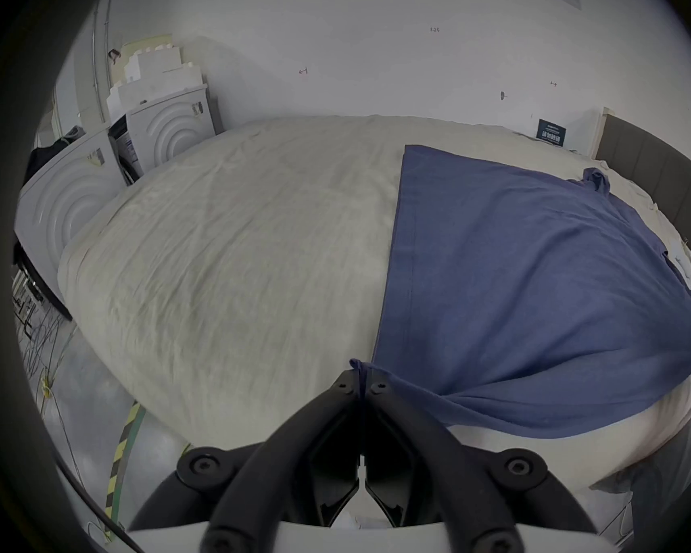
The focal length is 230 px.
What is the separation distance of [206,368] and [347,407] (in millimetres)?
134

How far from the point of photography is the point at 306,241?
23.6cm

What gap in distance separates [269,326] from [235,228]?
16.0 cm

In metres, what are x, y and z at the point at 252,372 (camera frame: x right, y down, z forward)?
(-0.068, 0.069, 0.148)

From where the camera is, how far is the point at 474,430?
11.4 cm

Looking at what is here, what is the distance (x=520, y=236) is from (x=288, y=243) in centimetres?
26.4

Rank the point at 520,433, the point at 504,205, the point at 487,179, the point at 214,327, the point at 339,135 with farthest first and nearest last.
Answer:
the point at 339,135, the point at 487,179, the point at 504,205, the point at 214,327, the point at 520,433

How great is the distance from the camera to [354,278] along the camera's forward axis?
19.7cm

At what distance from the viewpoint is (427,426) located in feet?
0.20

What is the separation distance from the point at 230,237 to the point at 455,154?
1.367ft

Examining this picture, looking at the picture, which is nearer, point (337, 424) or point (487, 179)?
point (337, 424)

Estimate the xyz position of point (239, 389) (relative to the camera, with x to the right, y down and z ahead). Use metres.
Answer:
(-0.077, 0.080, 0.140)

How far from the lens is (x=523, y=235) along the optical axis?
212mm

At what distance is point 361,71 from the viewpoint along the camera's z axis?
790 mm

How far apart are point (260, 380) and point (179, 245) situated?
234mm

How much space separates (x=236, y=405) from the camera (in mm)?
133

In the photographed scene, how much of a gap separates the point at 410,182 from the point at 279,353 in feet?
0.92

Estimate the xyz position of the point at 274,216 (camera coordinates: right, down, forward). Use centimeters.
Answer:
(-9.1, -7.6, 27.6)

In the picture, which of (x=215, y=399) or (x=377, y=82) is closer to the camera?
(x=215, y=399)

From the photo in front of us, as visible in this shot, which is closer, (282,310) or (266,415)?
(266,415)

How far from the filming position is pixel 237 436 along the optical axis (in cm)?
11.8

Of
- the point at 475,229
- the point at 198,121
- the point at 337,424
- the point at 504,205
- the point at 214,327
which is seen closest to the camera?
the point at 337,424

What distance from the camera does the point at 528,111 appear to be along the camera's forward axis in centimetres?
65.1
